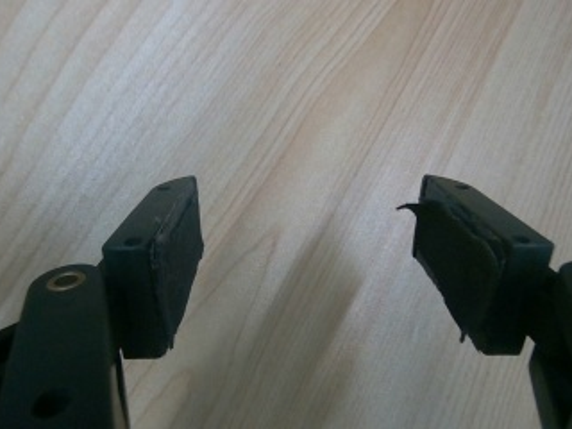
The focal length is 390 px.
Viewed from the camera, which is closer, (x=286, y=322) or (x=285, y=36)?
(x=286, y=322)

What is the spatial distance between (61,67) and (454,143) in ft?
0.461

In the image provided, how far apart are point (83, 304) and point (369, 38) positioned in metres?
0.138

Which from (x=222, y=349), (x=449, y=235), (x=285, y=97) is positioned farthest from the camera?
(x=285, y=97)

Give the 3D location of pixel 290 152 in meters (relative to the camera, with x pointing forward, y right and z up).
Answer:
(0.132, 0.001, 0.021)

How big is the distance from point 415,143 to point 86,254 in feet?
0.382

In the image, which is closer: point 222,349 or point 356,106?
point 222,349

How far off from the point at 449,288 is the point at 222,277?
0.064 metres

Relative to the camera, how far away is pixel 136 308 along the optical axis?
7.4cm

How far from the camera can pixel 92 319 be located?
61mm

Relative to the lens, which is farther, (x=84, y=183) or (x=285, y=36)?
(x=285, y=36)

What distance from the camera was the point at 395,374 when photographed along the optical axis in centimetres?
12.0

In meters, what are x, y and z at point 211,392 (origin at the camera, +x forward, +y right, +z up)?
(0.110, -0.021, -0.051)

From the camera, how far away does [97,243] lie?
0.115 m

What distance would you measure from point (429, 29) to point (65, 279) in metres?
0.158

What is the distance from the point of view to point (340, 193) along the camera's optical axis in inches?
5.19

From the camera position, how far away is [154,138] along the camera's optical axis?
0.126 metres

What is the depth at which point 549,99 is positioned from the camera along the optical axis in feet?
0.518

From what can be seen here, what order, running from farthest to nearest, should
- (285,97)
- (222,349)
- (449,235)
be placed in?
1. (285,97)
2. (222,349)
3. (449,235)

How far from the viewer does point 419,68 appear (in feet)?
0.496

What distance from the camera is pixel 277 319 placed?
0.118 metres

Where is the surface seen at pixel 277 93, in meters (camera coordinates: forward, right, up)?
(0.137, -0.003, 0.043)

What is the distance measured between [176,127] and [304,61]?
0.054 metres
